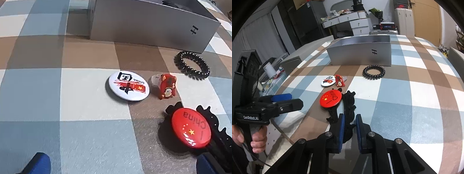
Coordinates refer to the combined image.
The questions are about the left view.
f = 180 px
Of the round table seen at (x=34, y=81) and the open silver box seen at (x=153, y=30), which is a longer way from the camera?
the open silver box

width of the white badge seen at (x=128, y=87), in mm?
43 millimeters

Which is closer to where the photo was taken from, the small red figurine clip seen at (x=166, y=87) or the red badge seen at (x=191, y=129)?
the red badge

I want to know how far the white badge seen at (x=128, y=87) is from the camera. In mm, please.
179 millimeters

